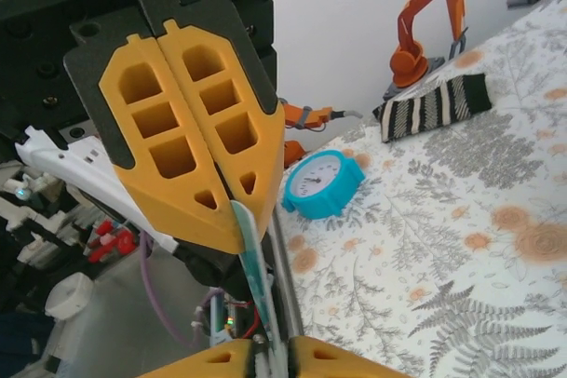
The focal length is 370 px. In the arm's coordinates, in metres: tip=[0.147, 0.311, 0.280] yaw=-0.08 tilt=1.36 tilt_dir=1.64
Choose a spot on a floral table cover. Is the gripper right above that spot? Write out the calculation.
Floral table cover: at (435, 278)
Going straight down, the gripper lands: below the image
Error right in the image ≈ 0.027 m
Error up in the image ≈ 0.197 m
Image right, in the arm's axes = (cos(yaw), sin(yaw)) = (cos(-0.08), sin(-0.08)) = (0.997, -0.080)
Image up, in the arm's axes = (-sin(yaw), cos(yaw)) = (0.080, 0.997)
Move = error right × image right + error up × image up = 0.027 × (0.997, -0.080) + 0.197 × (0.080, 0.997) = (0.043, 0.194) m
Goal = tip + move = (0.147, 0.311) + (0.043, 0.194) = (0.190, 0.505) m
Length of the move = √(0.043² + 0.194²) = 0.199 m
Lined up (within 0.02 m)? 0.199 ≥ 0.02, so no
